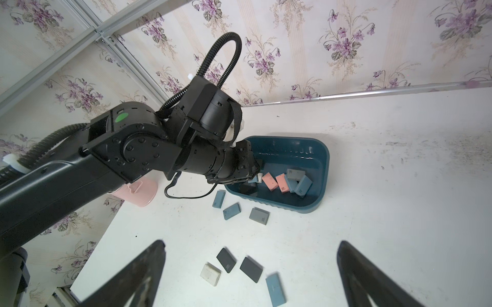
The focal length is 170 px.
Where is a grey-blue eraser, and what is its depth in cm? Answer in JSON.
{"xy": [275, 291], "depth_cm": 32.7}
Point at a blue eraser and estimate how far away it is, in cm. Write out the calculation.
Position in the image: (221, 193)
Endpoints: (216, 207), (222, 190)
Apparent size = sqrt((222 - 216)**2 + (207 - 190)**2) = 18 px
True size ~ 4.8 cm
Distance = focal length * true size / apparent size = 170 * 4.8 / 18 = 45.3 cm
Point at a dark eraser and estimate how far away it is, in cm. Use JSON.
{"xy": [224, 257], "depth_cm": 39.8}
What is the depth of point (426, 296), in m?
0.260
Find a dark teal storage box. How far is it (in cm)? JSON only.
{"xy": [303, 154], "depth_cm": 45.3}
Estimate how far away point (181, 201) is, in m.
0.550
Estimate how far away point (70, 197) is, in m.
0.172
